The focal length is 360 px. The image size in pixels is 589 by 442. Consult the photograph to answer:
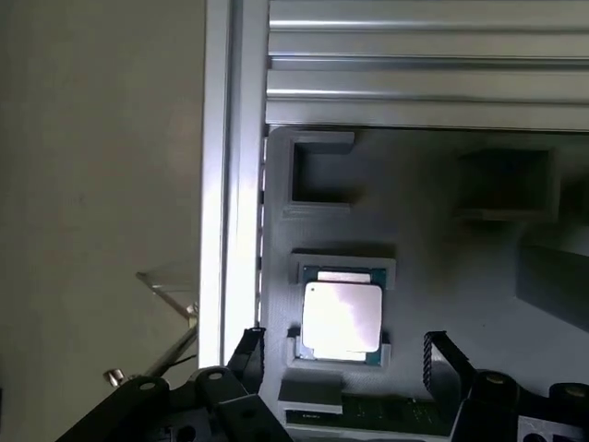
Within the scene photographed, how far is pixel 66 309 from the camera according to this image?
1062 mm

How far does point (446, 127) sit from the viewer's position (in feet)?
0.655

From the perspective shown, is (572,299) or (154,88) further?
(154,88)

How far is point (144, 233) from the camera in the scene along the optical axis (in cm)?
103.2

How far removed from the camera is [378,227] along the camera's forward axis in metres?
0.200

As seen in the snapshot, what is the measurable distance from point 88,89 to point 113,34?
0.559ft

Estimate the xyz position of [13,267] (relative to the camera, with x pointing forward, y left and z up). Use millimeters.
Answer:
(1071, 839, -138)

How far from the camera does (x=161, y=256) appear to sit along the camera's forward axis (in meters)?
1.030

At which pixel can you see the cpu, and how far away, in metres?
(342, 321), 0.190 metres

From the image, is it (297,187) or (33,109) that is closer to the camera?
(297,187)

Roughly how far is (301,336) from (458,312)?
0.088 meters

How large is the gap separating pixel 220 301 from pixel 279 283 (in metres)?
0.039

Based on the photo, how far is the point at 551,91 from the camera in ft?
0.647

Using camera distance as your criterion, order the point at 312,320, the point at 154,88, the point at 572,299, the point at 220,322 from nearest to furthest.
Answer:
1. the point at 572,299
2. the point at 312,320
3. the point at 220,322
4. the point at 154,88

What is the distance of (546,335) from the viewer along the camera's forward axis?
0.197m

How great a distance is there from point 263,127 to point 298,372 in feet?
0.461

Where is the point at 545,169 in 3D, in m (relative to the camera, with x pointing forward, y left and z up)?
(0.161, -0.112, 0.023)

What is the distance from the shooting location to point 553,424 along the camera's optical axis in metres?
0.086
